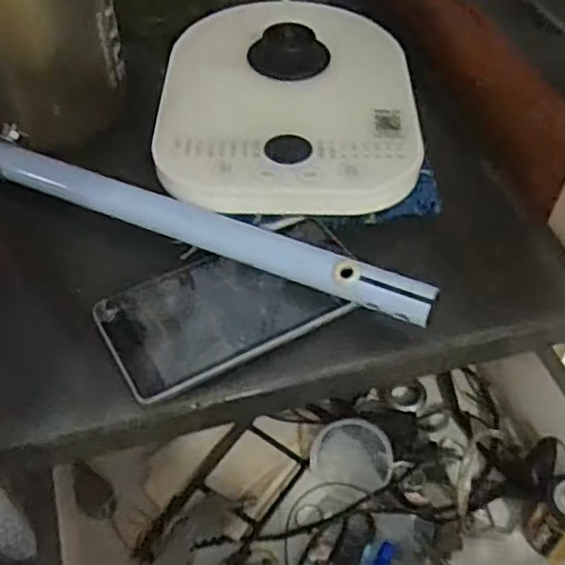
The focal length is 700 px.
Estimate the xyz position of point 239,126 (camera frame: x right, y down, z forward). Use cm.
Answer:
(-2.6, -9.6, 43.0)

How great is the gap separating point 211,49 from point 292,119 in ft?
0.313

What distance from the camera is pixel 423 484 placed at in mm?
464

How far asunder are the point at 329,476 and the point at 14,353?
33.6 centimetres

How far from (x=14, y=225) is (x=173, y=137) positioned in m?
0.264

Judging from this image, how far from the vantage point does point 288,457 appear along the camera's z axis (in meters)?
0.475

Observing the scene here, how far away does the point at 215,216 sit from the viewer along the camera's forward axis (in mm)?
400

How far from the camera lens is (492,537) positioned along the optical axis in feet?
1.445

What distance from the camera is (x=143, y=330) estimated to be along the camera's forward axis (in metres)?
0.364

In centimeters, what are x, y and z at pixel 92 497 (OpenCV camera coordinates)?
(-11.9, 13.5, 44.0)

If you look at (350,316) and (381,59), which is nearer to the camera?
(350,316)

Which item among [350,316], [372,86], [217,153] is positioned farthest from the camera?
[372,86]

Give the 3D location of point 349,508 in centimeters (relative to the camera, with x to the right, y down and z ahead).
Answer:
(4.4, 14.7, 45.2)

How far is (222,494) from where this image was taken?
0.450 meters

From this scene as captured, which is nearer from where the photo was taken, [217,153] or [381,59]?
[217,153]

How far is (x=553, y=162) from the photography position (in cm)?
41.4

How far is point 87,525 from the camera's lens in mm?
435

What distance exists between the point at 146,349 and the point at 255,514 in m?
0.156

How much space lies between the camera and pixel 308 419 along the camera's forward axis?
0.497 metres

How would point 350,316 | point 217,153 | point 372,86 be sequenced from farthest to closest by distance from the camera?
point 372,86, point 217,153, point 350,316

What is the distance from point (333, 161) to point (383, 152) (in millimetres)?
31

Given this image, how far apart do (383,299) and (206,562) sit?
0.663 ft

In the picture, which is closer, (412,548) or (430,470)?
(412,548)
